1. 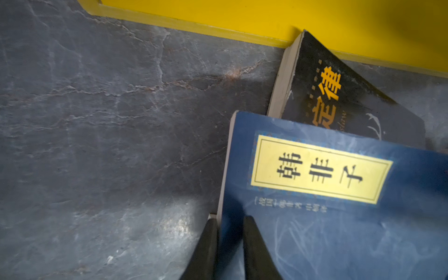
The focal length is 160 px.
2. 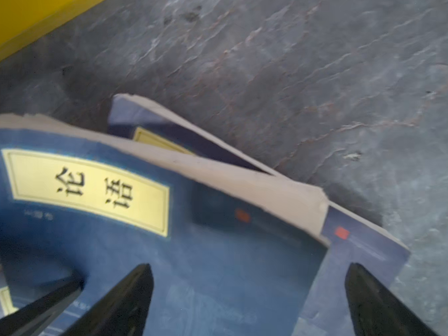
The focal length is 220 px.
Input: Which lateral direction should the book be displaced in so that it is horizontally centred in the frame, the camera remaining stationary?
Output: right
